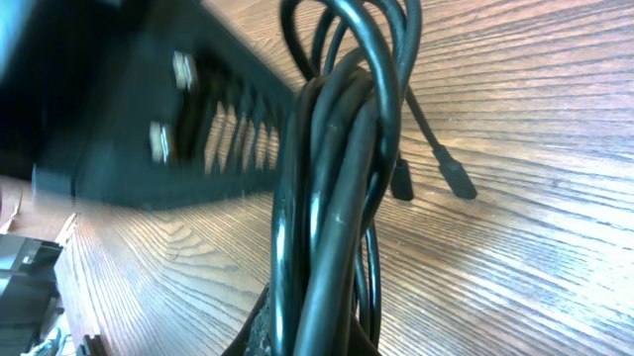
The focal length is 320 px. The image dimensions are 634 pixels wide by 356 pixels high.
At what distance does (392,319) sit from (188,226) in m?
0.30

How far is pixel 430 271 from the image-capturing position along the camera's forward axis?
0.20 m

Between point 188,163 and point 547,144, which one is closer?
point 188,163

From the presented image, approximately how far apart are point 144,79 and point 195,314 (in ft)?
1.05

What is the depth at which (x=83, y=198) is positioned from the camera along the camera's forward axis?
7.6 cm

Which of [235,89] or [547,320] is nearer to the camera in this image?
[235,89]

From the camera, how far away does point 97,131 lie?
0.255 ft

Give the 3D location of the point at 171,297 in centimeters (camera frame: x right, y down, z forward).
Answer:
(-17.0, 14.4, 38.2)

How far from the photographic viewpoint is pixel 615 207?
0.16 metres

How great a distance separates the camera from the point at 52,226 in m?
0.74

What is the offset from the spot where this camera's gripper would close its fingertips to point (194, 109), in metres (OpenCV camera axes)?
(-0.035, -0.055, 0.001)

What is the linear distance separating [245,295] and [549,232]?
24.6 cm

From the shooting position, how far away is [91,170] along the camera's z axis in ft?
0.25

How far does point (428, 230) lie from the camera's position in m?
0.21

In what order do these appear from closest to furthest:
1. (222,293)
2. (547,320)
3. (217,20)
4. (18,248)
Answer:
(217,20)
(547,320)
(222,293)
(18,248)

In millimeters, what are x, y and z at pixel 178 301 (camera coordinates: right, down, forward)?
(-157, 144, 369)

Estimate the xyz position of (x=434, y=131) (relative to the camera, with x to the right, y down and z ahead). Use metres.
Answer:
(0.088, -0.033, 0.236)

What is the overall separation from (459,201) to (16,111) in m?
0.21

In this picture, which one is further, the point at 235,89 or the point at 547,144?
the point at 547,144

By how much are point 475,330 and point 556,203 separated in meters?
0.08

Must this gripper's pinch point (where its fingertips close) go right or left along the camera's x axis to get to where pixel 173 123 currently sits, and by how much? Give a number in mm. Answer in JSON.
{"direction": "left", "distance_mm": 39}

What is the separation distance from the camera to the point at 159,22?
0.09 meters

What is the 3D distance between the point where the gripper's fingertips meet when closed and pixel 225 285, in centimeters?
25.9

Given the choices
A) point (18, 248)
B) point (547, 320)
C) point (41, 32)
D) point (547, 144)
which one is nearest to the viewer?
point (41, 32)

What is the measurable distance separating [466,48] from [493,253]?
15.4 cm

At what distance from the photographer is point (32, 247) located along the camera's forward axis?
3001 millimetres

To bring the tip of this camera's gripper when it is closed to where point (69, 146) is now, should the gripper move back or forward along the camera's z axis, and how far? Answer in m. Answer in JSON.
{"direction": "back", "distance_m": 0.017}
